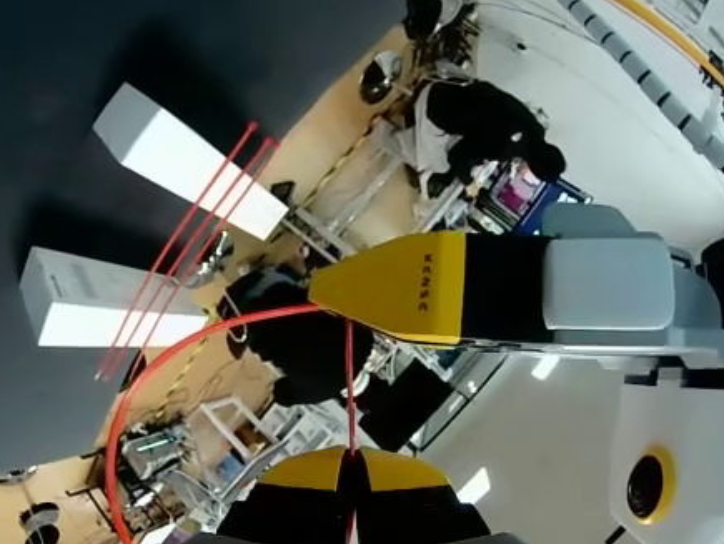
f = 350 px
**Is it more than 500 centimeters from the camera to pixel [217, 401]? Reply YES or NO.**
NO

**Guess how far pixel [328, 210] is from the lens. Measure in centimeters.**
~253.1 centimeters

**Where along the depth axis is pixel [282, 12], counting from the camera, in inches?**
~14.3 inches

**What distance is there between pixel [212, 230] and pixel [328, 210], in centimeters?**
~201.3 centimeters

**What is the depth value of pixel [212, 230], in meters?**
~0.554 meters

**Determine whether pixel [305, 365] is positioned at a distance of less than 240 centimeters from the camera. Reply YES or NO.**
YES

